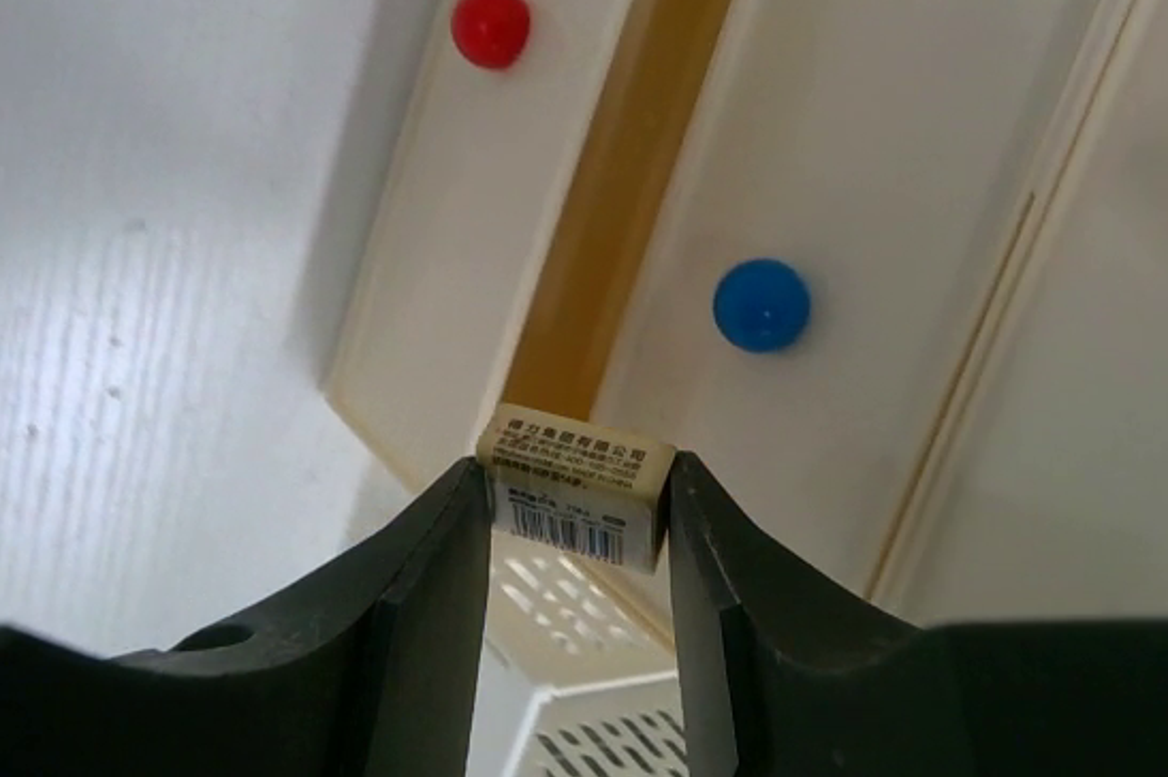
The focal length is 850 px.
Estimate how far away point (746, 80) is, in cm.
18.4
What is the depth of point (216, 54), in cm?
19.8
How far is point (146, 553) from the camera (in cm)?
23.2
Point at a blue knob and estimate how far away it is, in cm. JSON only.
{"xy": [761, 306], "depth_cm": 16.5}
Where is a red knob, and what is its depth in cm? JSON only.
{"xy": [490, 22], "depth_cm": 19.2}
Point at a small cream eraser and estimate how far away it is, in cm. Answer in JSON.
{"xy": [575, 487], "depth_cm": 13.2}
